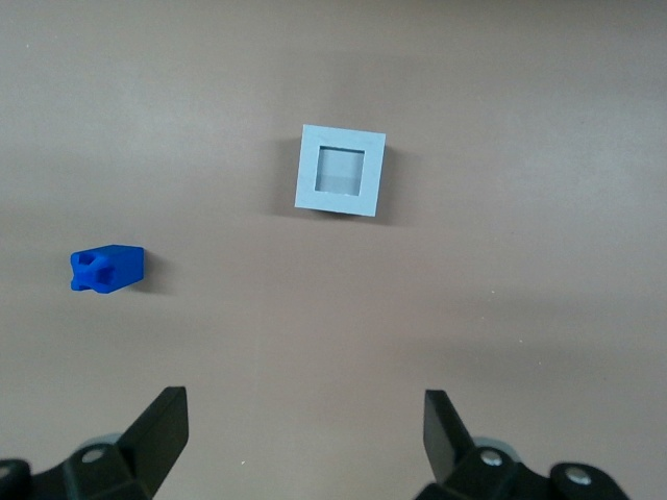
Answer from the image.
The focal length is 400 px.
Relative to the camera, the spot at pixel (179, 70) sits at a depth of 50.9 centimeters.
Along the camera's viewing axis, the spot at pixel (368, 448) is 57.3 centimeters out.
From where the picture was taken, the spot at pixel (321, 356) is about 55.6 centimeters away.
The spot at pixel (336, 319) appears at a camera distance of 54.8 centimeters.
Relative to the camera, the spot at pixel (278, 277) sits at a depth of 54.3 centimeters.
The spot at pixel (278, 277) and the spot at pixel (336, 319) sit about 9.6 centimeters from each other.
